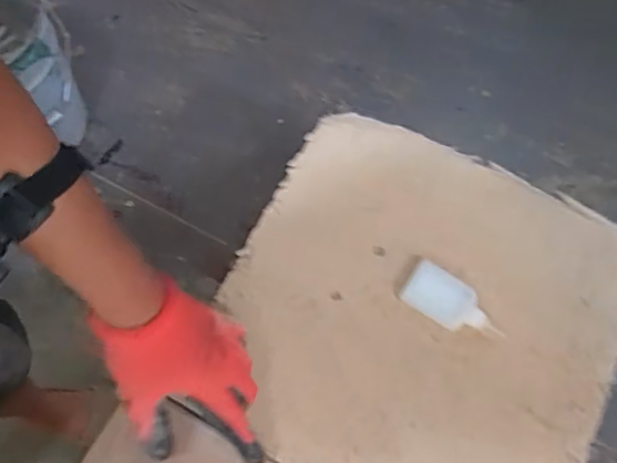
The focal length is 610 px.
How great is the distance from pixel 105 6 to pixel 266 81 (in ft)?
1.697

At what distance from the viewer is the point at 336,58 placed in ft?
5.184

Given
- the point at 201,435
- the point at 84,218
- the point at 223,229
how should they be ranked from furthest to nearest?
the point at 223,229 → the point at 201,435 → the point at 84,218

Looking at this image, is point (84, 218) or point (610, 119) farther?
point (610, 119)

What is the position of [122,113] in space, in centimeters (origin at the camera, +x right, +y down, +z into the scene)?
(-45.6, -28.9, 150.4)

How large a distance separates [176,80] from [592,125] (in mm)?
1033

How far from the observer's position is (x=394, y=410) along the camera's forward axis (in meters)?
0.543

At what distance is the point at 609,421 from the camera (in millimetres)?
1278

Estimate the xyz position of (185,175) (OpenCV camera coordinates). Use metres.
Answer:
(-0.289, -0.131, 1.444)

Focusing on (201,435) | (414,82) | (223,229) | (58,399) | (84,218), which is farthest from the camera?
(414,82)

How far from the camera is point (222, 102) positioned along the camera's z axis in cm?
153.2

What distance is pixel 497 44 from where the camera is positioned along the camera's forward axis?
1.611 metres

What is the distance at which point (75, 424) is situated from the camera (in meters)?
1.204

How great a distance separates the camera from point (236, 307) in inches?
22.62

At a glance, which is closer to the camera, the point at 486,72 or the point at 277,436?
the point at 277,436

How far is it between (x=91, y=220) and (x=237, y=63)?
122.5 centimetres

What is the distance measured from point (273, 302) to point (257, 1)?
1.276 m

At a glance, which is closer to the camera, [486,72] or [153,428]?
[153,428]

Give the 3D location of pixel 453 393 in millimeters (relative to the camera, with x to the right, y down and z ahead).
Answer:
(129, 144, 545)

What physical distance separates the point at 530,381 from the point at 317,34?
1.263 m

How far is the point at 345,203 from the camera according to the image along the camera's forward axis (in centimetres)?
60.8

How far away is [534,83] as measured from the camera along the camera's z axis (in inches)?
61.47

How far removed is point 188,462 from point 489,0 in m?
1.530
